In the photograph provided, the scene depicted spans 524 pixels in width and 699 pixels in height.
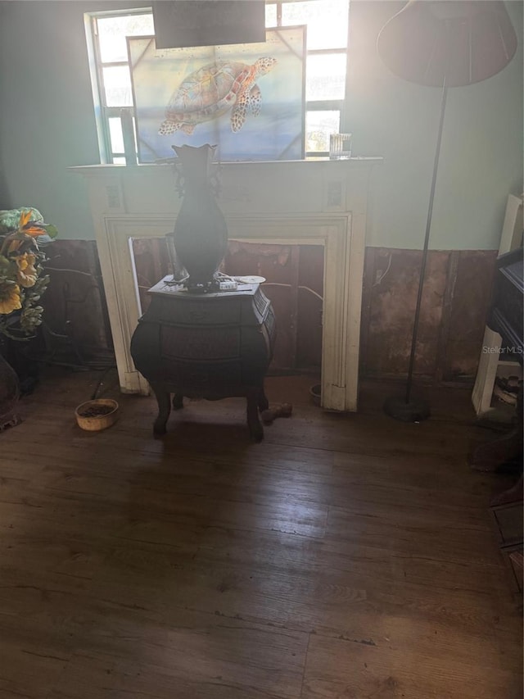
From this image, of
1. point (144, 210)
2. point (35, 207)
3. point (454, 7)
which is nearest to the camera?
point (454, 7)

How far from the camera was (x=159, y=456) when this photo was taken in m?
2.25

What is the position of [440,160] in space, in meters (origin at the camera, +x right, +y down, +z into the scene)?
(0.90, -0.95, 2.33)

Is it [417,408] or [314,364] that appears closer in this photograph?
[417,408]

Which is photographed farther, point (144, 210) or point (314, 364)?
point (314, 364)

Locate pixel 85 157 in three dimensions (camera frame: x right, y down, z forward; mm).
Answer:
(-1023, -1110, 2691)

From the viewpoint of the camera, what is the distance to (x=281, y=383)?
288cm

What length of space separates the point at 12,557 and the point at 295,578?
3.42ft

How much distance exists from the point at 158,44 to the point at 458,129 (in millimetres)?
1560

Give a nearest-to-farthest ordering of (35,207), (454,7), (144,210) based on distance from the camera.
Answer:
(454,7) < (144,210) < (35,207)

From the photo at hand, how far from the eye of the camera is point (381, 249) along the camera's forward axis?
8.39 feet

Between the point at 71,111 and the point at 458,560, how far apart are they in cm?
291

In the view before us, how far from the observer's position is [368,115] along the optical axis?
91.3 inches

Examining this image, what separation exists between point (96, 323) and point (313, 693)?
2497 mm

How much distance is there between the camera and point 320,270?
2.68m

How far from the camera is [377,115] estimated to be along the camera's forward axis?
2.31m

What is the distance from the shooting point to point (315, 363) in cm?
293

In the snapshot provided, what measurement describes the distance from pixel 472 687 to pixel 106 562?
1.22 m

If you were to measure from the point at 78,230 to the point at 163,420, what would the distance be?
1.36 meters

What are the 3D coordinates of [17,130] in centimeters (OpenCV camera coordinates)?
(-143, -128, 273)

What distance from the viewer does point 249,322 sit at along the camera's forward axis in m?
2.10

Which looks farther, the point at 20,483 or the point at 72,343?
the point at 72,343

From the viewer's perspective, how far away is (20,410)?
2.70 meters
